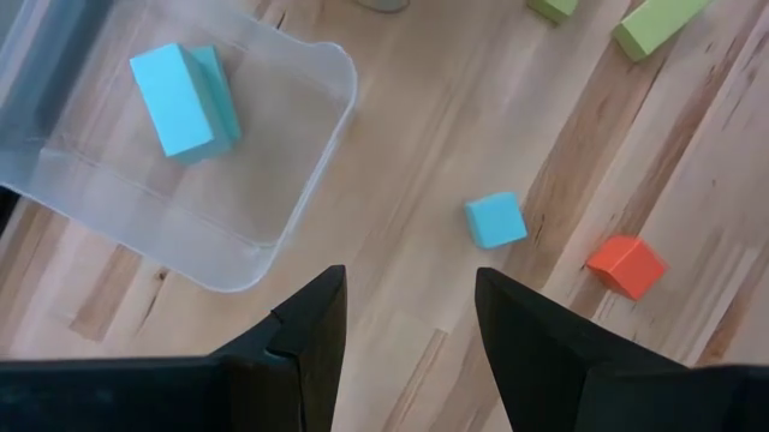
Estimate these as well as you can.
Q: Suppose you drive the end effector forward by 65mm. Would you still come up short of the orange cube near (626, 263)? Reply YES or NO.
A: YES.
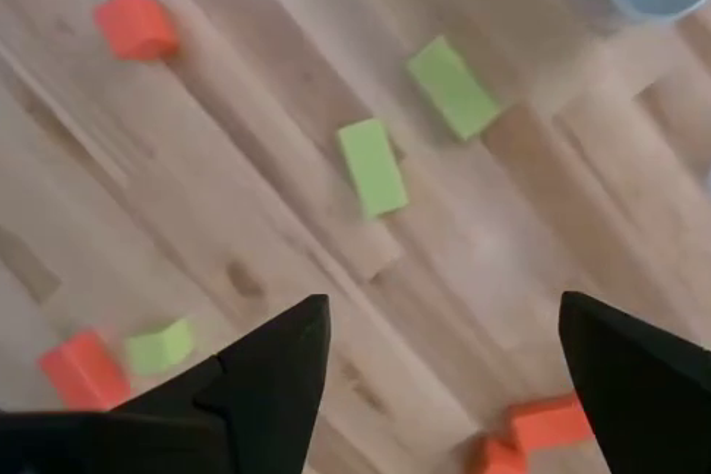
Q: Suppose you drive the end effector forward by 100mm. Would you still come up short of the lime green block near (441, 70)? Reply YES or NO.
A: YES.
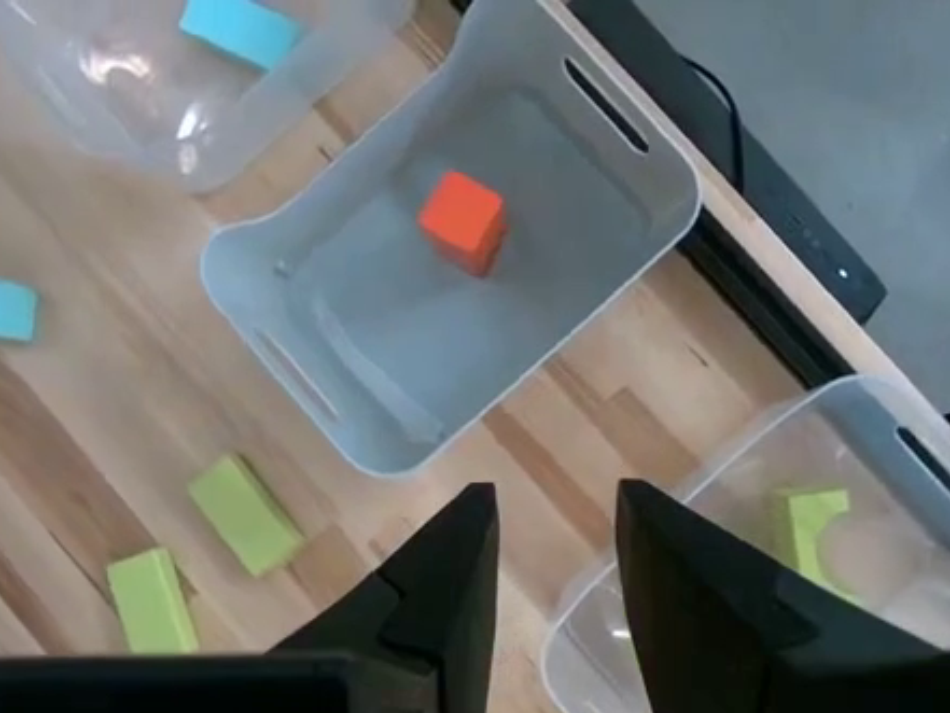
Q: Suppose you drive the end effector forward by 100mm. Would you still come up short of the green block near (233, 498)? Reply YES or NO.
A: YES.
